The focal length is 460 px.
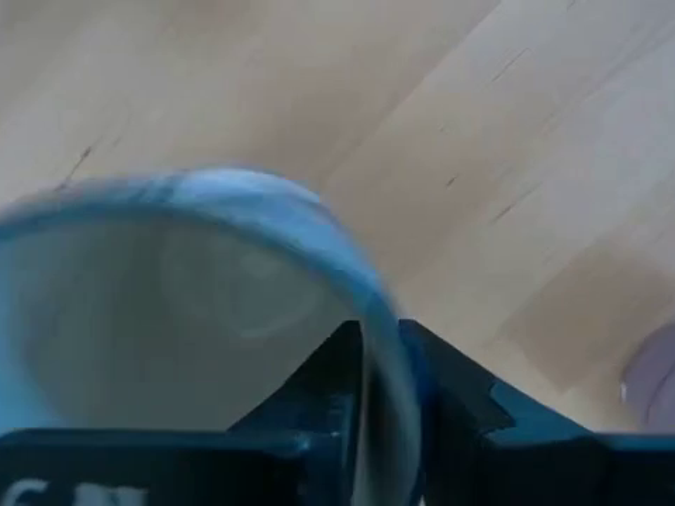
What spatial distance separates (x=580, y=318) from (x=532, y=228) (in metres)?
0.049

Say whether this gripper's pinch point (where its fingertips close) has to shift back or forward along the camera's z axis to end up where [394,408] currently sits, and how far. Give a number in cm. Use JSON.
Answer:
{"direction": "back", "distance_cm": 2.3}

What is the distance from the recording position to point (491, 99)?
16.7 cm

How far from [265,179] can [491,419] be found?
12.7 centimetres

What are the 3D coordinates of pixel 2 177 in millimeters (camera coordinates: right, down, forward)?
(-120, -27, 160)

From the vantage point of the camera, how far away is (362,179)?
0.171 m

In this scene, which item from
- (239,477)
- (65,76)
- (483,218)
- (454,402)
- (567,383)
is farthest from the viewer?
(567,383)

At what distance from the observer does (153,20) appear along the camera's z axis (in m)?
0.151

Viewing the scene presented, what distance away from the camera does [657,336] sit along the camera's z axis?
0.642ft

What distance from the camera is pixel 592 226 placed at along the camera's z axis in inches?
7.27

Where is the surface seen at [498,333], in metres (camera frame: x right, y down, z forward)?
(0.069, 0.035, 0.195)

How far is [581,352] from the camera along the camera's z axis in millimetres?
201

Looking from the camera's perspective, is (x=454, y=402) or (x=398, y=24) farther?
(x=398, y=24)

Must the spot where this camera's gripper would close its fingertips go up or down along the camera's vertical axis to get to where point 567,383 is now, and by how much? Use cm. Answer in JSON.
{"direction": "down", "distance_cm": 3.9}

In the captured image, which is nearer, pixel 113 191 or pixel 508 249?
pixel 113 191

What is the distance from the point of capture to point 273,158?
0.166 m

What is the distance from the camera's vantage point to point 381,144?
0.553 feet

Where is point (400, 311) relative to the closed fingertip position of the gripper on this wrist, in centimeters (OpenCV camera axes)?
(1.6, 0.4, 7.8)

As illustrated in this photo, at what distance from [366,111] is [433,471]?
124mm

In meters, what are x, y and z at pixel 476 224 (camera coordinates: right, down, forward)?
(0.055, -0.011, 0.180)

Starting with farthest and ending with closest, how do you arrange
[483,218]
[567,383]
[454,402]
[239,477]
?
[567,383] > [483,218] > [454,402] > [239,477]

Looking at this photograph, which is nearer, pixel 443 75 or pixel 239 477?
pixel 239 477

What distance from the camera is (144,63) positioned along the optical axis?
0.154 meters

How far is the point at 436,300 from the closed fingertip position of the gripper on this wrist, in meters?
0.085

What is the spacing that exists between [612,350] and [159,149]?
0.207m

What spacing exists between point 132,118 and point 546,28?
150mm

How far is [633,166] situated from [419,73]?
0.308 feet
